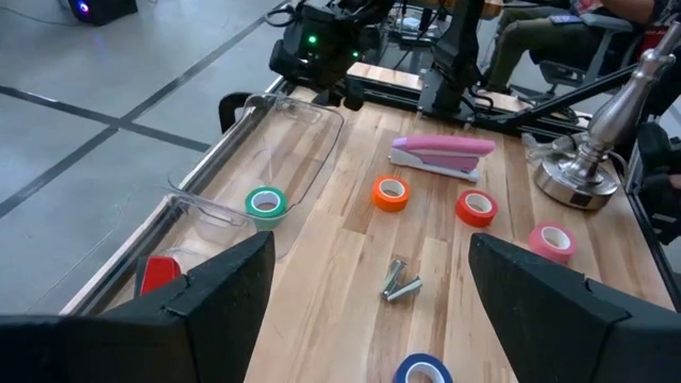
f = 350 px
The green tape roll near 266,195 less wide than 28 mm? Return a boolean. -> False
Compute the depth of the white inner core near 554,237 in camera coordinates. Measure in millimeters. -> Roughly 532 mm
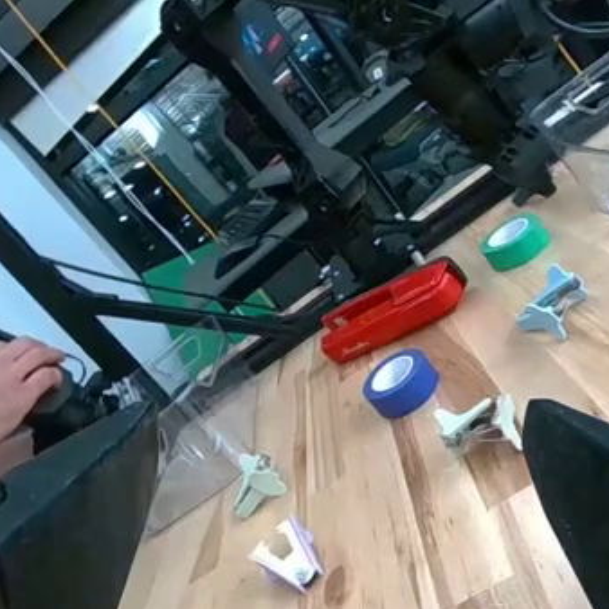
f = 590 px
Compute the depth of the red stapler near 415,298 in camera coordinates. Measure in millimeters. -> Roughly 581 mm
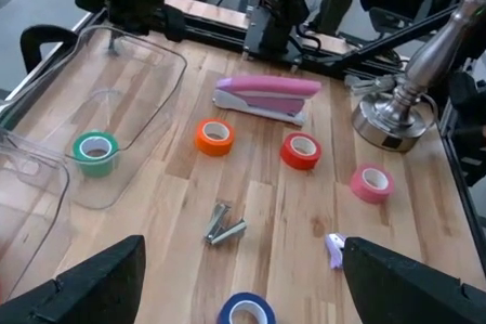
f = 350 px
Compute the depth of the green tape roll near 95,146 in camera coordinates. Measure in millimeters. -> Roughly 488 mm
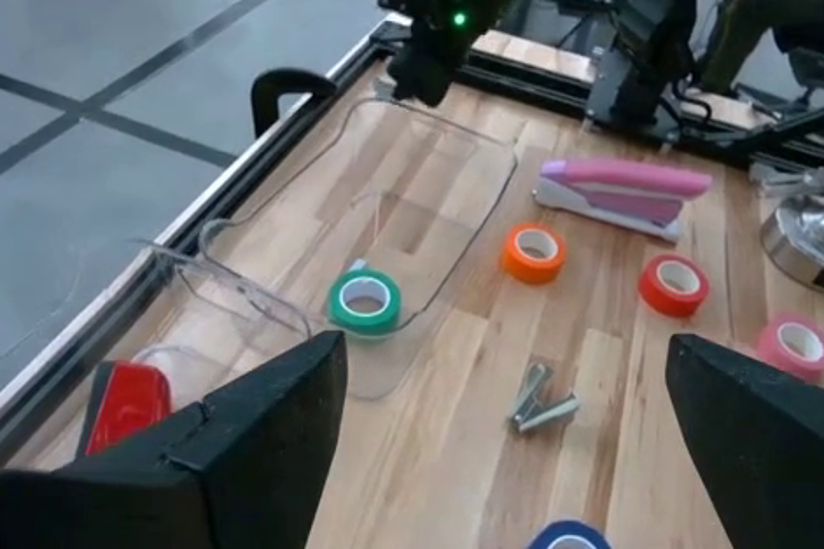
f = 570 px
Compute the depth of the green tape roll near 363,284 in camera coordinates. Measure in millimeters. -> Roughly 493 mm
